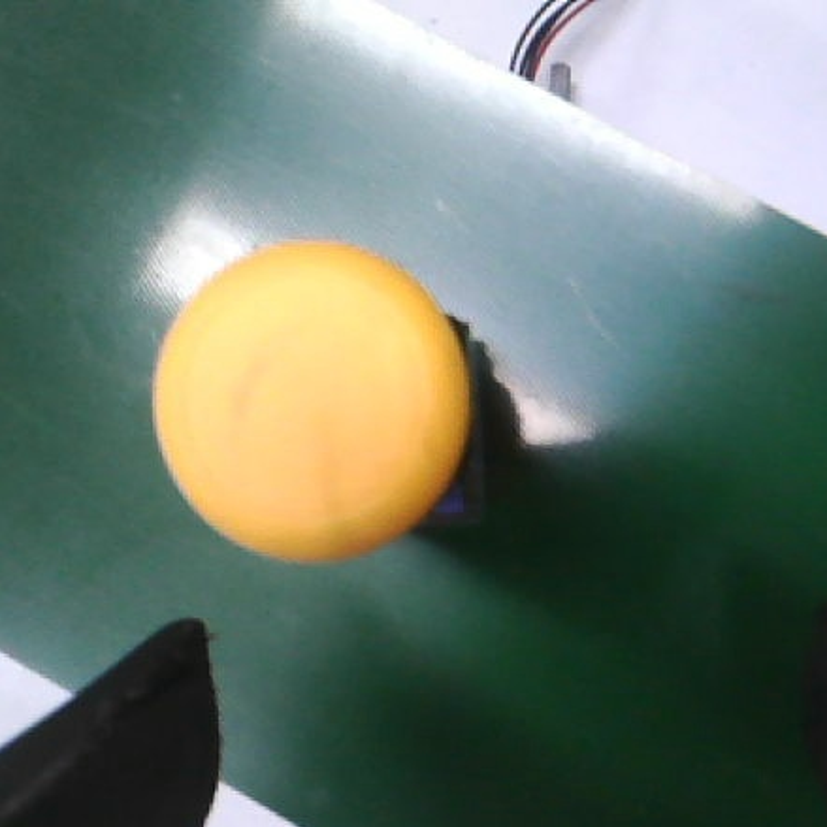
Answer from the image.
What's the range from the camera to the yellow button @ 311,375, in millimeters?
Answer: 107 millimeters.
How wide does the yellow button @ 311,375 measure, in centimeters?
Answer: 3.7 centimeters.
